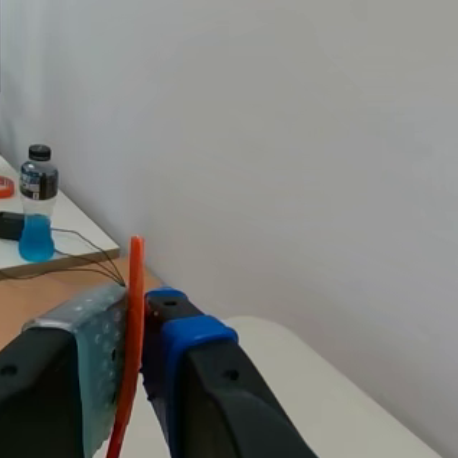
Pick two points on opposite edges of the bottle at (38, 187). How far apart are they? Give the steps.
Real span ≈ 22.6 cm
Endpoints: (37, 261), (40, 146)
Span in the image = sqrt((40 - 37)^2 + (261 - 146)^2) = 115 px
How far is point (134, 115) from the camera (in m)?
1.083
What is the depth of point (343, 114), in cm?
71.5
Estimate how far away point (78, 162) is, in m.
1.305
